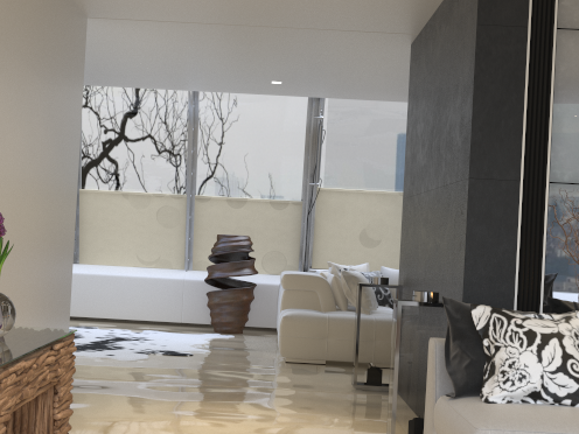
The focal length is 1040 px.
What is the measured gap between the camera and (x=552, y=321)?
17.1ft

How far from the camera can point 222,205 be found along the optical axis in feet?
45.0

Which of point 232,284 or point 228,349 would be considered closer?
point 228,349

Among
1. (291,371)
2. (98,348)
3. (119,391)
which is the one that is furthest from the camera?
(98,348)

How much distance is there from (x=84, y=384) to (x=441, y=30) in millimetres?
3724

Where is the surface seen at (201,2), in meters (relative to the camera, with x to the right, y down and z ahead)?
(-0.65, -1.58, 7.62)

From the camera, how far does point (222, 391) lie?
793cm

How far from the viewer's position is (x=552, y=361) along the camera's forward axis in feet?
16.6

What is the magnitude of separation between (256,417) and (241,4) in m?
2.99

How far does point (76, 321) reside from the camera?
13.3 meters

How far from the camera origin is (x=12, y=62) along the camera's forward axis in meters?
6.03

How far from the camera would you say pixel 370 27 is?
26.9 ft

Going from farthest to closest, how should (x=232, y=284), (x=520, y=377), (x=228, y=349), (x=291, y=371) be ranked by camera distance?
(x=232, y=284) > (x=228, y=349) > (x=291, y=371) > (x=520, y=377)

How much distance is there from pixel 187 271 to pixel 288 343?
3.95 metres

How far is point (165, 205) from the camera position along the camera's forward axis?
13.7 metres

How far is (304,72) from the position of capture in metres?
10.5

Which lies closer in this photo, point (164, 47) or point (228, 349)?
point (164, 47)

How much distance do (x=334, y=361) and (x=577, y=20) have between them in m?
5.36

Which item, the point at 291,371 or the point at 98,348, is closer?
the point at 291,371

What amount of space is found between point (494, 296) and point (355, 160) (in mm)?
7832

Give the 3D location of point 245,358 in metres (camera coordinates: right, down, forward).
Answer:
(-0.44, 1.40, 10.24)

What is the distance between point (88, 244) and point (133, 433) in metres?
8.07

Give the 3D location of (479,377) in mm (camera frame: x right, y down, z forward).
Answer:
(948, 804, 5229)
